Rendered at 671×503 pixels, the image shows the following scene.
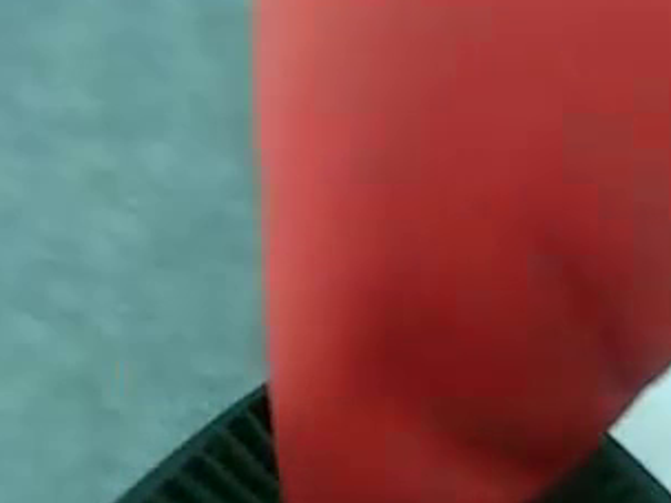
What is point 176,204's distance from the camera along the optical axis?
0.33m

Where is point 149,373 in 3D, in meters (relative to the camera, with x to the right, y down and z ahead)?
(-0.057, 0.038, 0.325)

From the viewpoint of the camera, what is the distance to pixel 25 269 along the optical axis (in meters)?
0.35

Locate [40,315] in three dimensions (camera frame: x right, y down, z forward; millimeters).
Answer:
(-94, 21, 344)

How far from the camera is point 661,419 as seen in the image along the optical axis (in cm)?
25.0

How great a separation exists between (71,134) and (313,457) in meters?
0.27

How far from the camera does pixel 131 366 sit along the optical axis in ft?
1.07

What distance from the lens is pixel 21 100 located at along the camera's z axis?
1.189ft

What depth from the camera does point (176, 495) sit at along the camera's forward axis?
10.6cm

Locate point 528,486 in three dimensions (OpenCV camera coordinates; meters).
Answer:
(0.020, 0.025, 0.104)

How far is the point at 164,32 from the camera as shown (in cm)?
34.5

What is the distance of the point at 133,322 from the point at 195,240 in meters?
0.03

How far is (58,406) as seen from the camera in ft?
1.10

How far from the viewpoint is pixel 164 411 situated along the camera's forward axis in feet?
1.05

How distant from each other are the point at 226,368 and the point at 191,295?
0.088 feet
